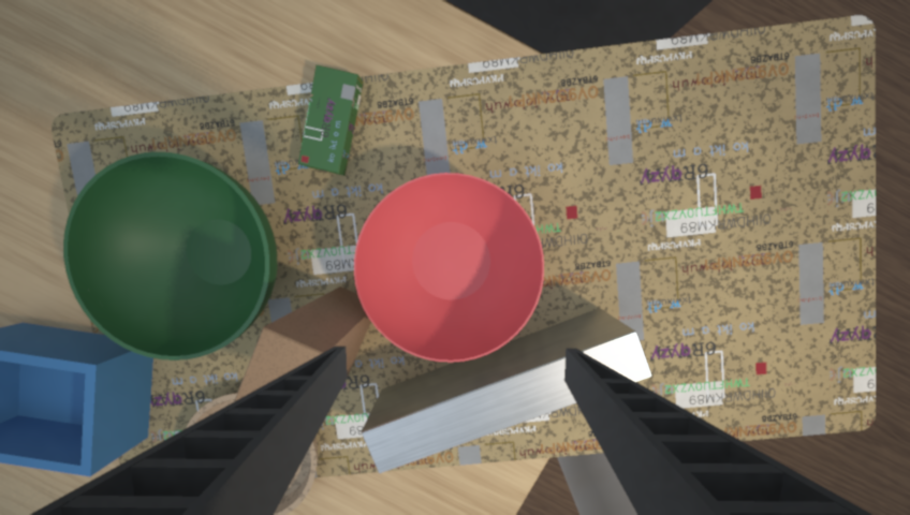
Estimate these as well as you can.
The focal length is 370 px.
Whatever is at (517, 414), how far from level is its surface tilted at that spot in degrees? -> 0
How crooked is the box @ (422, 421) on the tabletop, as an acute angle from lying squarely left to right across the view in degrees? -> 22
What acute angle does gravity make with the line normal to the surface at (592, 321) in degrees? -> 90
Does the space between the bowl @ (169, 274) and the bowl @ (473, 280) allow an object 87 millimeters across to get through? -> No.
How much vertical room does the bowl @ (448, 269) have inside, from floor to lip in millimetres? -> 56
